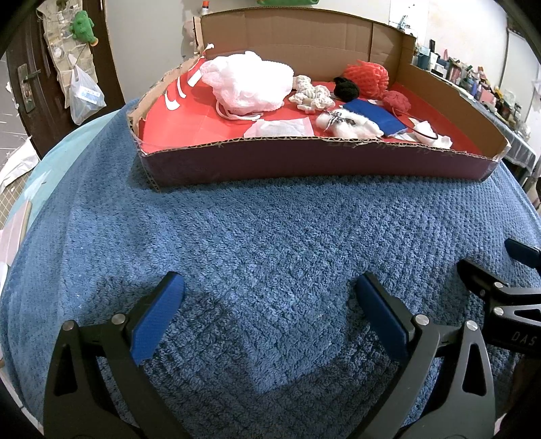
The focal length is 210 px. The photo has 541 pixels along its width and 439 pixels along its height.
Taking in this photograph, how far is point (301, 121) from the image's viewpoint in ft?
0.59

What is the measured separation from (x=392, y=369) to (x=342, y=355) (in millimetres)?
30

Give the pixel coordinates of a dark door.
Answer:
[41,84]

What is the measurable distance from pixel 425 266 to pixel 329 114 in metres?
0.15

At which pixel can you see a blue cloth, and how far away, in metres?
(375, 115), 0.196 metres

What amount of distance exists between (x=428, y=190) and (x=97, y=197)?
0.29 meters

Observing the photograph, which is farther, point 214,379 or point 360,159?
point 360,159

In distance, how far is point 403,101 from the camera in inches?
8.42

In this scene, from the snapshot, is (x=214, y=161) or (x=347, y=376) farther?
(x=214, y=161)

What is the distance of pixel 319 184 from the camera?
0.466 ft

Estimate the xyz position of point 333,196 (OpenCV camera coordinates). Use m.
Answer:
(0.044, -0.013, 0.136)

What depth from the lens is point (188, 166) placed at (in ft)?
0.40

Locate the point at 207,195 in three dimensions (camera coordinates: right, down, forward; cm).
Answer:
(-4.1, -1.3, 13.7)

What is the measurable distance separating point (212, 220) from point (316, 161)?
7.4 cm

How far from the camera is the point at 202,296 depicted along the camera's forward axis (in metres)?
0.10

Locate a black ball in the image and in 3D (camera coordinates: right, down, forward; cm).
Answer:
(347,88), at (10.4, -16.9, 22.6)

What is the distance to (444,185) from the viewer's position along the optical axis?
5.70 inches

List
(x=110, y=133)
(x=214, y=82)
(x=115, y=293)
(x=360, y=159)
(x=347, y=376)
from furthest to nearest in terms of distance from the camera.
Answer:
1. (x=110, y=133)
2. (x=214, y=82)
3. (x=360, y=159)
4. (x=115, y=293)
5. (x=347, y=376)

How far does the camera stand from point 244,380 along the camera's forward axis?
7.1 cm

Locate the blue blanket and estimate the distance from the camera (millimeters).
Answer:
[271,230], 121 millimeters

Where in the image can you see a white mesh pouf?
(247, 83)

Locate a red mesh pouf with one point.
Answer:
(367,76)

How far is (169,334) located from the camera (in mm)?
82
